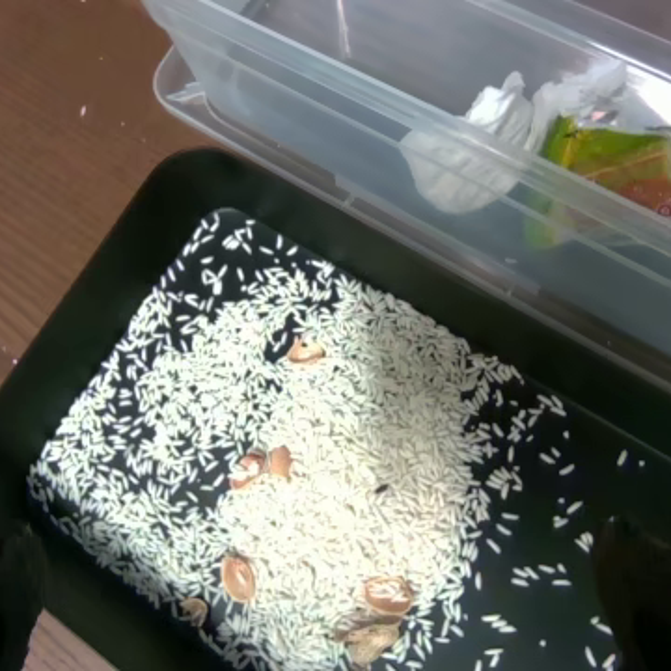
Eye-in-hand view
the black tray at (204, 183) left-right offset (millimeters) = left 49
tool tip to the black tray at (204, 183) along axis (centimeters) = 20.4
